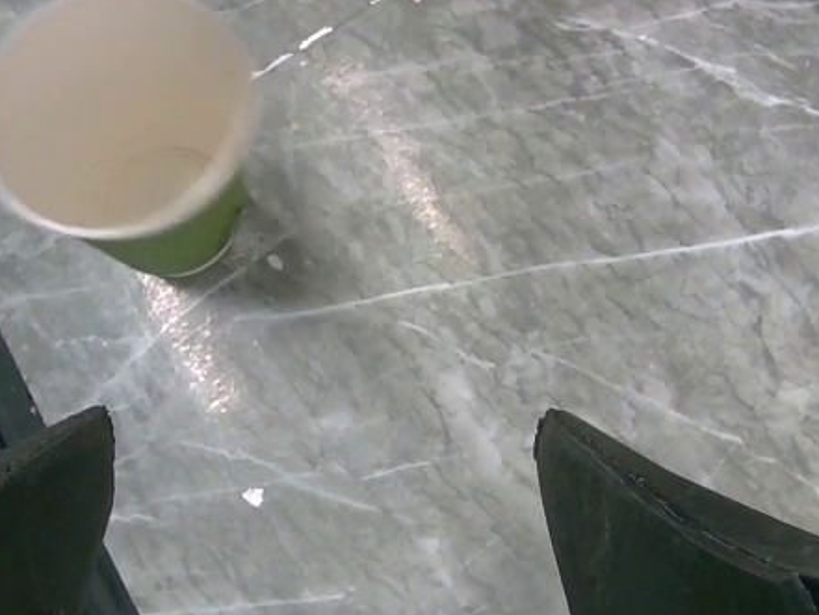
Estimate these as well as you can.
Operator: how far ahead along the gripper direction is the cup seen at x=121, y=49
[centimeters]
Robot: Looks like 16.2 centimeters.
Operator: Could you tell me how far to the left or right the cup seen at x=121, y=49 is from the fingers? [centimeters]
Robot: 7.8 centimeters to the left, roughly.
